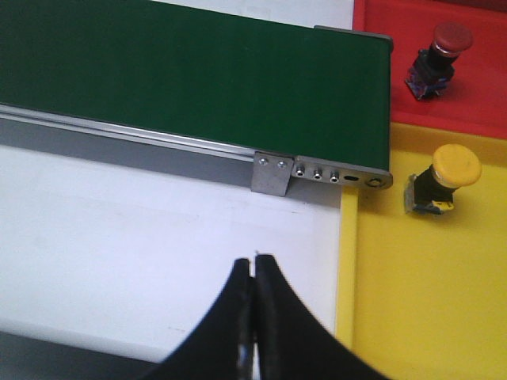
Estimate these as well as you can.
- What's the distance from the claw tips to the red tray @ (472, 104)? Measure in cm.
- 42.1 centimetres away.
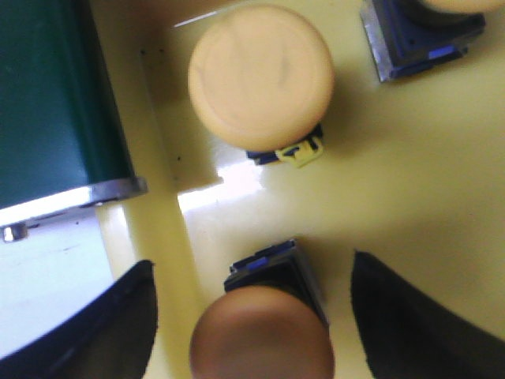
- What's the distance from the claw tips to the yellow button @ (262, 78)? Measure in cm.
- 6.0 centimetres away.
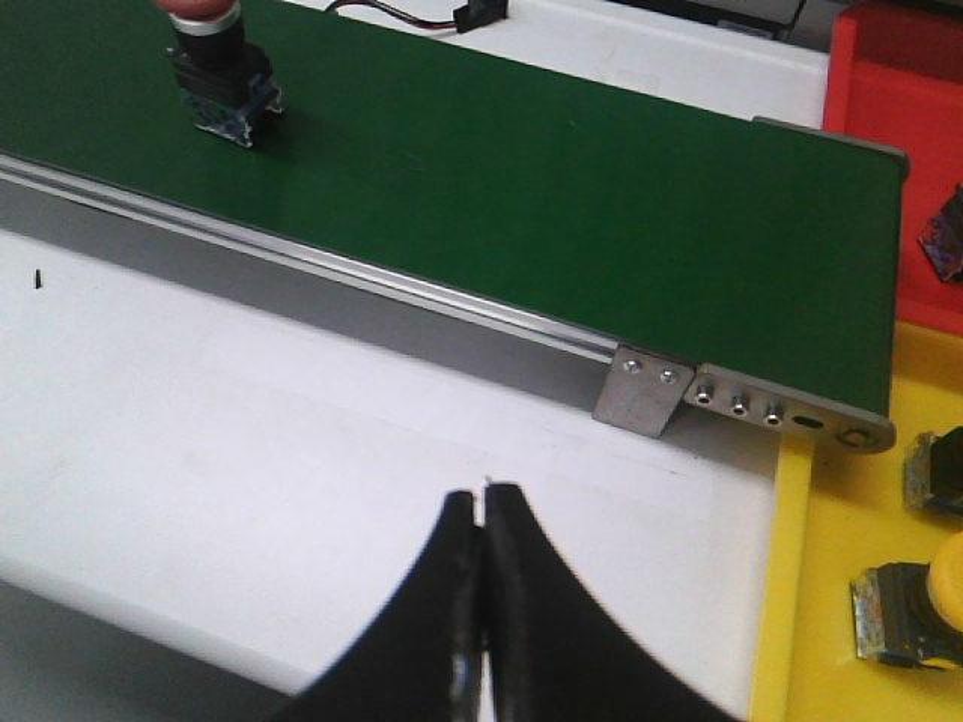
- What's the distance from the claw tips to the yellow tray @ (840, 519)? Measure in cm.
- 28.3 centimetres away.
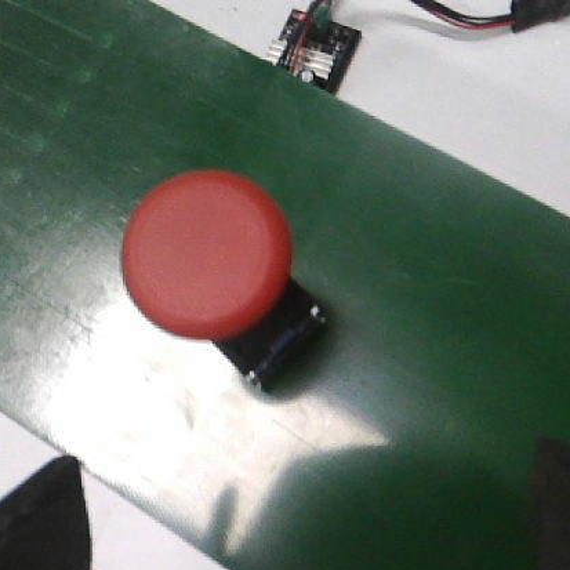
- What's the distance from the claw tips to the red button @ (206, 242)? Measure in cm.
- 5.8 centimetres away.
